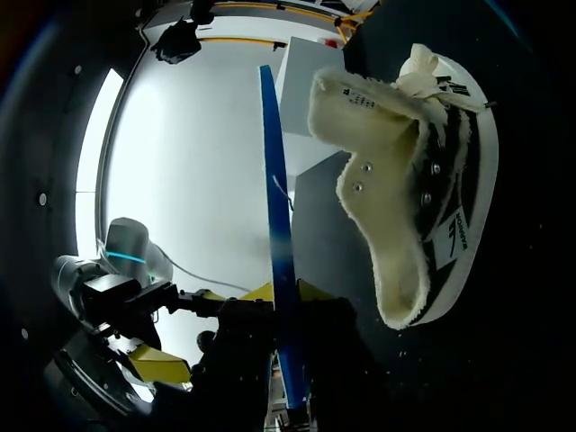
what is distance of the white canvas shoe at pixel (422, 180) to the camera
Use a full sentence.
Relative to the camera, the white canvas shoe at pixel (422, 180) sits at a depth of 8 cm.
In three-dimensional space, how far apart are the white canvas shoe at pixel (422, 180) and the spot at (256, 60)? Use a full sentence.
The distance from the white canvas shoe at pixel (422, 180) to the spot at (256, 60) is 206 cm.
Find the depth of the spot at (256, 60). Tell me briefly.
The spot at (256, 60) sits 143 cm from the camera.
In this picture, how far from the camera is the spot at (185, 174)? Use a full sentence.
The estimated depth of the spot at (185, 174) from the camera is 147 cm.
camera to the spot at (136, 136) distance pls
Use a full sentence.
From the viewpoint of this photo, the spot at (136, 136) is 132 cm away.
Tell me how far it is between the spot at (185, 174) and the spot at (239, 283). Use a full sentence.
Measured point to point, the spot at (185, 174) and the spot at (239, 283) are 110 cm apart.
